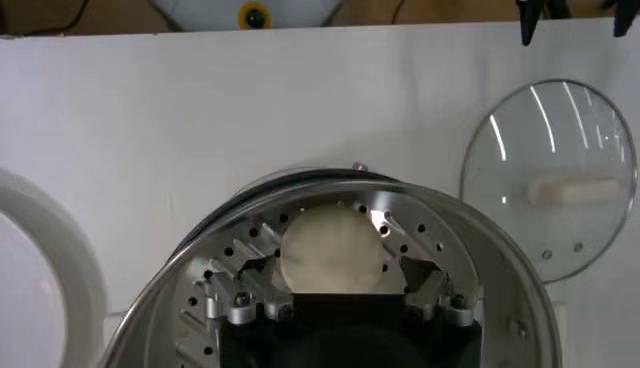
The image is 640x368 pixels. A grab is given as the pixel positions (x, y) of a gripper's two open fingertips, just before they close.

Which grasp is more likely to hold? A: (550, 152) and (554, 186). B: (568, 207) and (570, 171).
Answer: B

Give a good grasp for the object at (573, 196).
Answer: [[566, 207], [567, 171]]

